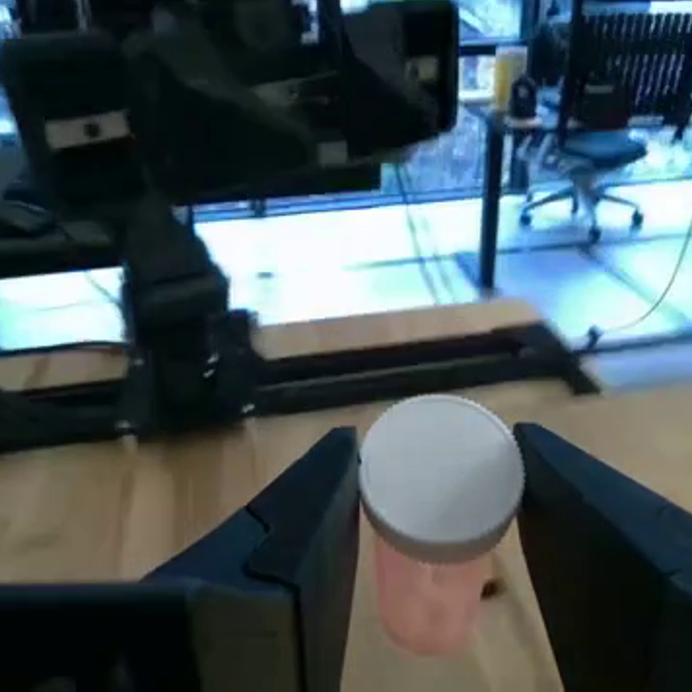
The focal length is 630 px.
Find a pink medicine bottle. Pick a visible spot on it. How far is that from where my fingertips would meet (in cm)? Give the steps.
Where the fingertips would meet: pixel (445, 449), depth ≈ 10.9 cm
Pink medicine bottle: pixel (442, 459), depth ≈ 9.6 cm
Ahead = object depth - fingertip depth = 9.6 - 10.9 = -1.3 cm
Right of the fingertips ≈ -0.2 cm
Down from the fingertips ≈ -0.1 cm
Total distance = √(ahead² + right² + down²) = √((-1.3)² + (-0.2)² + (-0.1)²) = 1.3 cm
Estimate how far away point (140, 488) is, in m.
0.512
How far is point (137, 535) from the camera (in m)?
0.468
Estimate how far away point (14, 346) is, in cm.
71.6
